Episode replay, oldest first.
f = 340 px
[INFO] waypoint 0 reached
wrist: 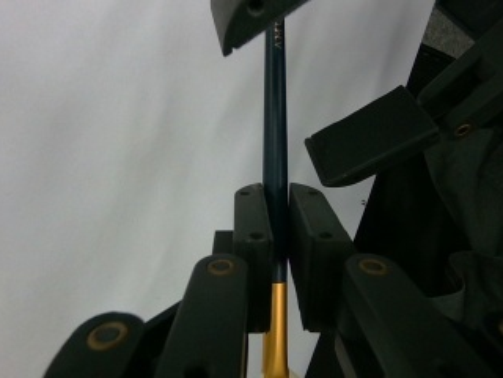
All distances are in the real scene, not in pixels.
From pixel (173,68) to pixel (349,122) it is 104 mm.
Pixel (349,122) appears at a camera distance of 125 mm.
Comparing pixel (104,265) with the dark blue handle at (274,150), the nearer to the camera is the dark blue handle at (274,150).
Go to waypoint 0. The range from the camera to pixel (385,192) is 210 mm.
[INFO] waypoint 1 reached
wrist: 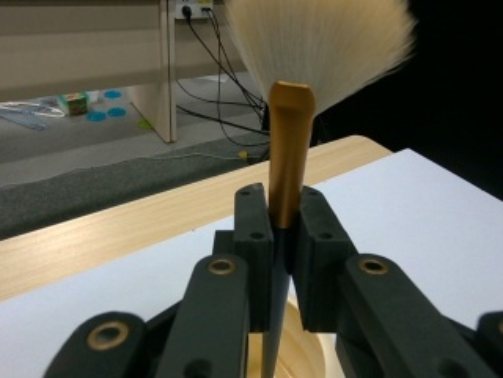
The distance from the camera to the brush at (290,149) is 86 mm.
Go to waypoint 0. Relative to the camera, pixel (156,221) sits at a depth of 175 mm.
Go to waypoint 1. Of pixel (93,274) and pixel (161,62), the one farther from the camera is pixel (161,62).
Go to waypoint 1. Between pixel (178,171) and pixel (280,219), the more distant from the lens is pixel (178,171).
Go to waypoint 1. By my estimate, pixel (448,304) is 326 mm from the camera.
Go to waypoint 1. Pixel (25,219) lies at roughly 1276 mm from the camera.
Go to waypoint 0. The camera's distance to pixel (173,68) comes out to 182 mm.
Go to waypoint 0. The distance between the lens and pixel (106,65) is 175 mm.
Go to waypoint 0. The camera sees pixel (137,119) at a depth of 177 mm.
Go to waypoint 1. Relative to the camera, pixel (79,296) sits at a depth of 294 mm.
